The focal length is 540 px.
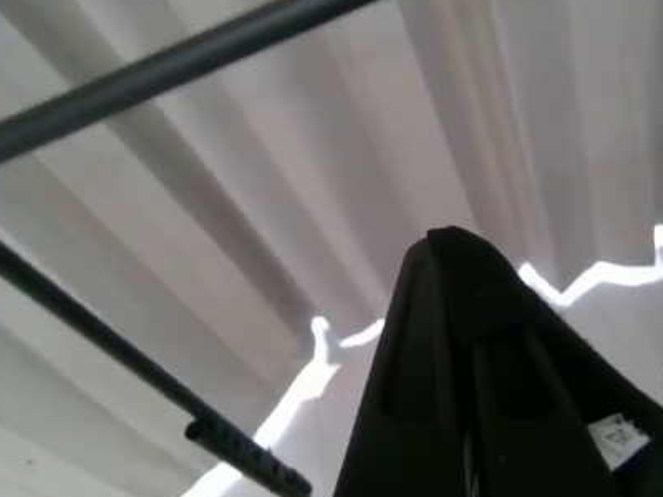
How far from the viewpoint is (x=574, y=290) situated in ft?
4.468

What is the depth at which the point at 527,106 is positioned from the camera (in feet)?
3.349

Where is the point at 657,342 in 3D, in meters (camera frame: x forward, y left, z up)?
(1.189, -0.778, -0.224)

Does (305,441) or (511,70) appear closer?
(511,70)

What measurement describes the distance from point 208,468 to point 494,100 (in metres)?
1.174

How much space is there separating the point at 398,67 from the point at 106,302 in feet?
2.428

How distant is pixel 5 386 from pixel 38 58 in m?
0.774

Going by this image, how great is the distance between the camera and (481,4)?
33.90 inches

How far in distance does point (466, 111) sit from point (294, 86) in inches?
12.99

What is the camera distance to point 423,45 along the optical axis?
0.899 meters

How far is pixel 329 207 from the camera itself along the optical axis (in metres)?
1.116

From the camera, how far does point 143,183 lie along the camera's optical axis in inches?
38.30

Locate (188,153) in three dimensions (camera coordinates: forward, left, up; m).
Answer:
(0.953, 0.238, 0.160)

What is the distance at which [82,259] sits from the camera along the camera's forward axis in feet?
3.463

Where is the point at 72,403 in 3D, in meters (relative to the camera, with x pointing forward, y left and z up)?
(1.340, 0.608, -0.370)

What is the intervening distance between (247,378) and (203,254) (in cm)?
50.6

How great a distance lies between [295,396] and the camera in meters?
1.495

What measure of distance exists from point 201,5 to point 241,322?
732mm

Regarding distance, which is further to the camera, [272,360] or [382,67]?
[272,360]

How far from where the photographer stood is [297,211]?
1106 millimetres
